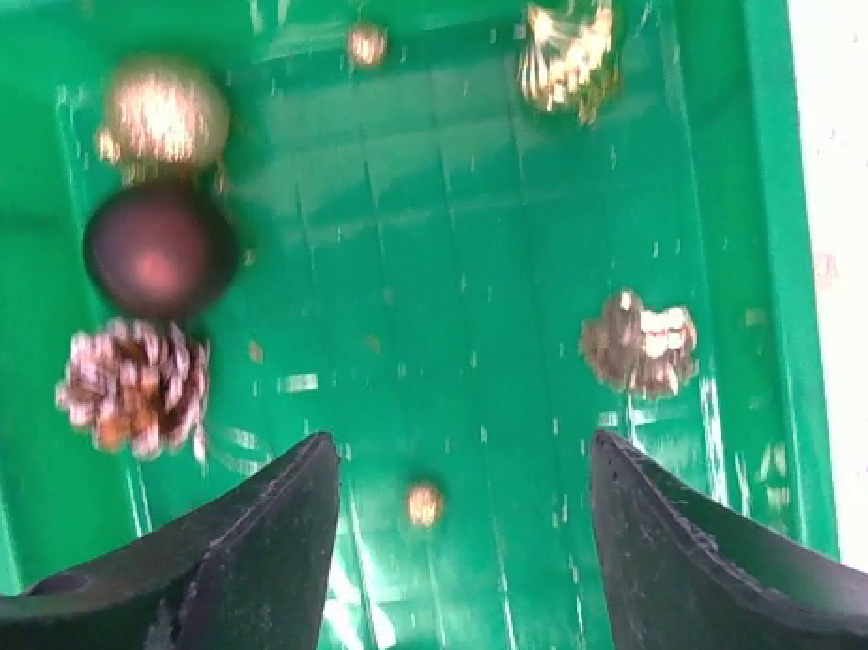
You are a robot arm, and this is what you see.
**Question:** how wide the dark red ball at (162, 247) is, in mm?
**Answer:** Approx. 43 mm

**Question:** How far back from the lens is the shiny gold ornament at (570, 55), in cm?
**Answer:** Approx. 22 cm

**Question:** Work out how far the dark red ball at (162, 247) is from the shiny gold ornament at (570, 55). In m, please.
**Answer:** Approx. 0.14 m

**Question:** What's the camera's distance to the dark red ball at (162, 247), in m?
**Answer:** Approx. 0.22 m

